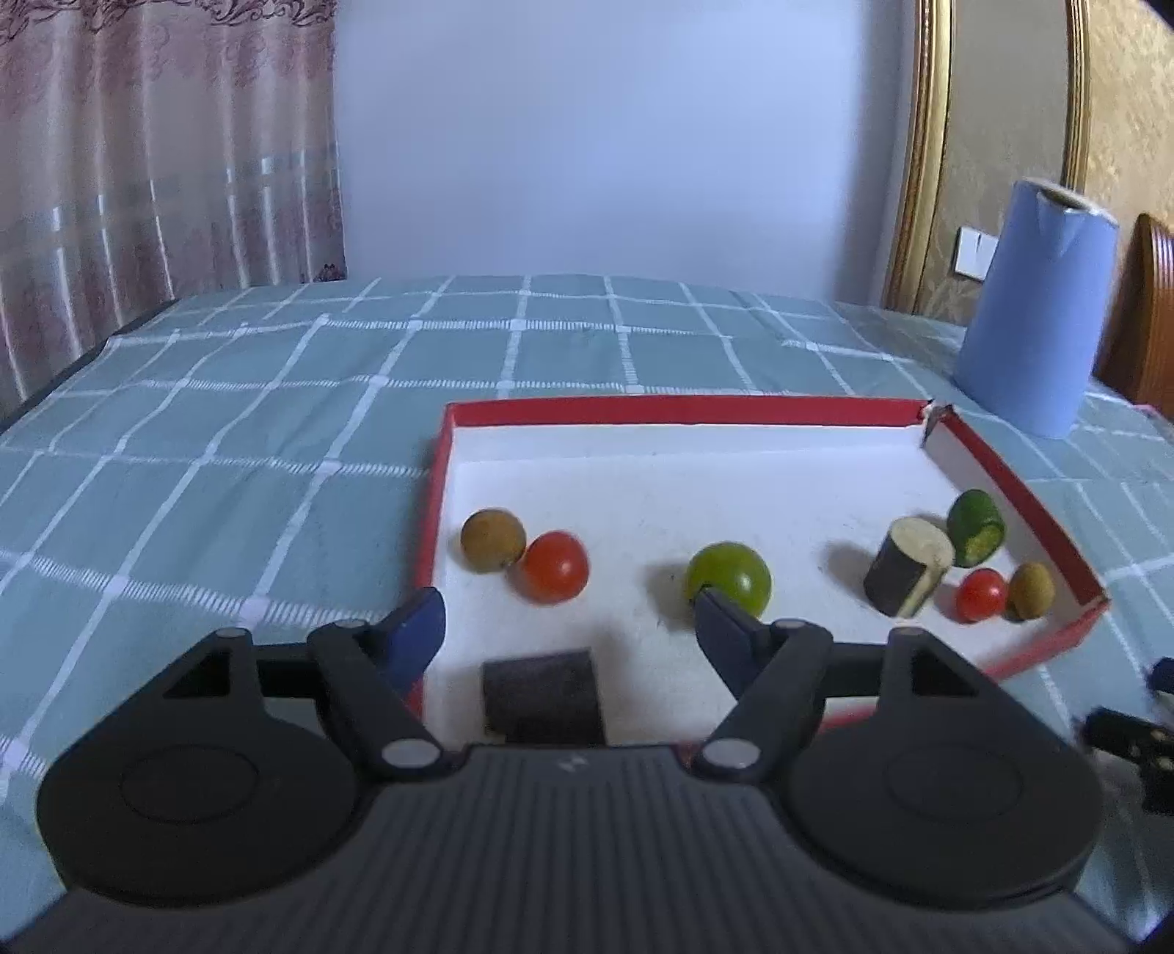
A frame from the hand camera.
The width of the brown longan is 26 millimetres.
The red-walled tray and the small red tomato differ in depth, and the closer of them is the small red tomato.
The Euclidean distance from the small red tomato at (982, 595) to the cucumber chunk at (974, 527) measures 43 millimetres.
